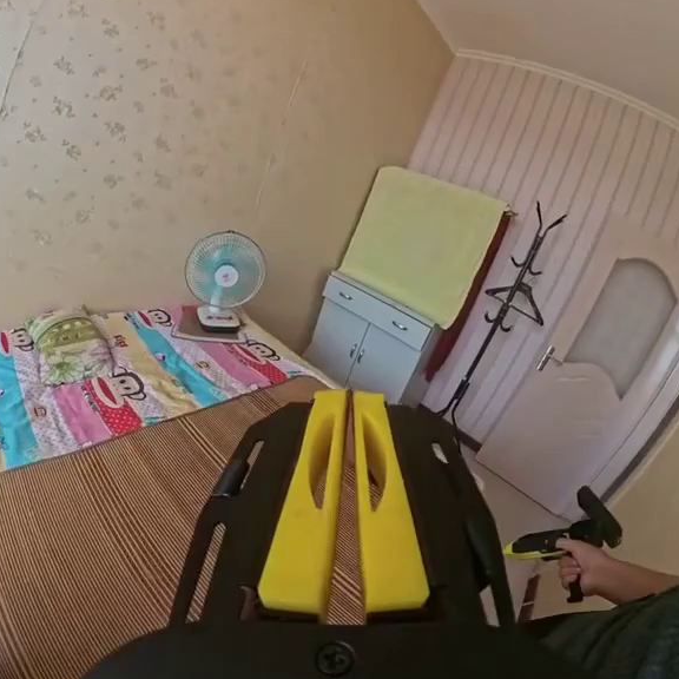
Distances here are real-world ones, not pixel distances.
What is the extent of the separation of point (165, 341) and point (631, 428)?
8.746ft

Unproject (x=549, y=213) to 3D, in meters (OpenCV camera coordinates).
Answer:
(1.313, -0.853, 1.801)

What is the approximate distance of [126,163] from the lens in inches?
40.83

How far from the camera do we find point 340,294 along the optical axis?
7.374 ft

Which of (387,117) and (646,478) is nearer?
(646,478)

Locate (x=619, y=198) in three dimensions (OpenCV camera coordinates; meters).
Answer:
(1.698, -0.965, 1.527)

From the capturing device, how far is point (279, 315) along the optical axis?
7.088 feet

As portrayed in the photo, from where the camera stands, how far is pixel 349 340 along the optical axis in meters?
2.286

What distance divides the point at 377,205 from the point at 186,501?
2.101 m

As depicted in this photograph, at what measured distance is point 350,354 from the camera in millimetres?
2302

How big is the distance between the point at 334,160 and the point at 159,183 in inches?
41.05

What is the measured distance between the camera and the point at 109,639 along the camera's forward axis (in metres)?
0.318

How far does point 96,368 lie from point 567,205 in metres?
2.548

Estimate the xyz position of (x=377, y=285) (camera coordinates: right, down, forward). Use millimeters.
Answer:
(253, -364, 2215)

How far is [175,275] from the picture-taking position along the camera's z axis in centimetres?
145.2

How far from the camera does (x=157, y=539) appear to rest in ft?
1.768

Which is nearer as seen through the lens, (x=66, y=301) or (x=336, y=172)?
(x=66, y=301)

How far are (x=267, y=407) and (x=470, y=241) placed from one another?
1.534 m

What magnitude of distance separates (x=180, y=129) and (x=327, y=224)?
111.9 centimetres

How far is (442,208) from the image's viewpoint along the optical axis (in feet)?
6.409

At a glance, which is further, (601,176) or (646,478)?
(601,176)
